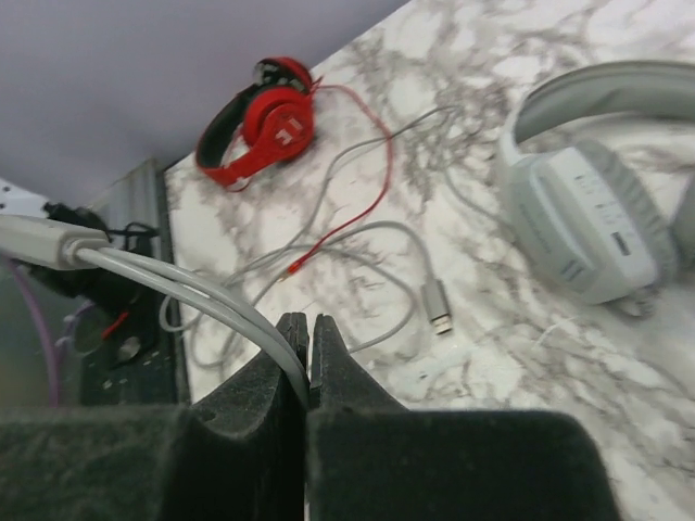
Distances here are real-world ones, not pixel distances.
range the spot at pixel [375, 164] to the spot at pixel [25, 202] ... 35.8cm.
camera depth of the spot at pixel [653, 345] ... 30.8cm.
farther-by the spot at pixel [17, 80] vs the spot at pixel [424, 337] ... 25.3cm.
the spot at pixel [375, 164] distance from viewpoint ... 52.4cm.
